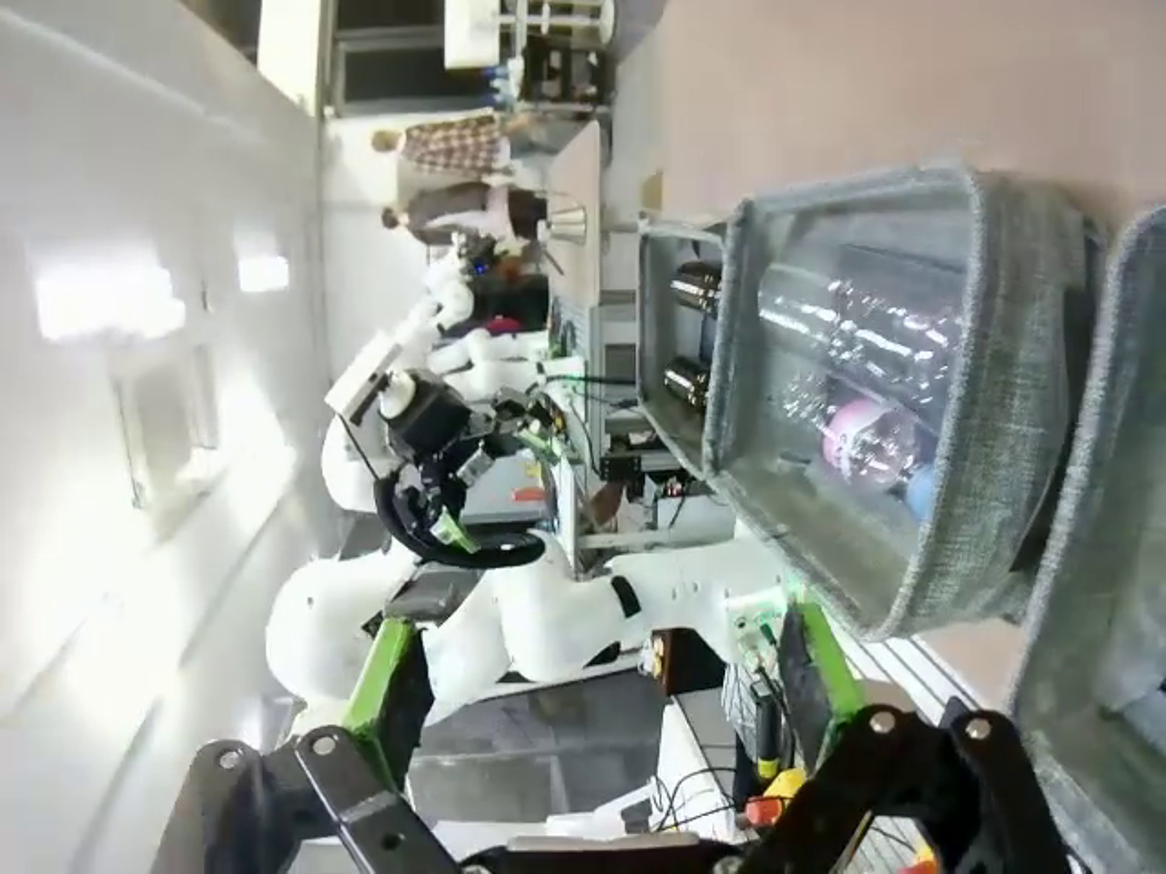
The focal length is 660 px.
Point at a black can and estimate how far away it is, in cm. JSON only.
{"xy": [695, 283], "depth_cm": 66.4}
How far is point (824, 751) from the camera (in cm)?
10.1
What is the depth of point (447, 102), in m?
4.720
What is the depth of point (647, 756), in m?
3.255
